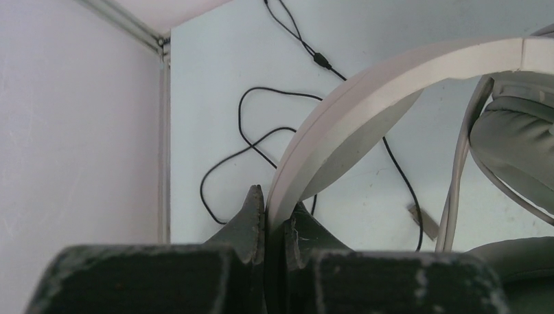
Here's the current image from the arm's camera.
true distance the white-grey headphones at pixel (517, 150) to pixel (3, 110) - 55 cm
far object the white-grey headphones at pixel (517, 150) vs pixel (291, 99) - Pixel (291, 99)
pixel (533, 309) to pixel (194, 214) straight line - 46 cm
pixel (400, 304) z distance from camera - 3 cm
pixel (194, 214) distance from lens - 51 cm
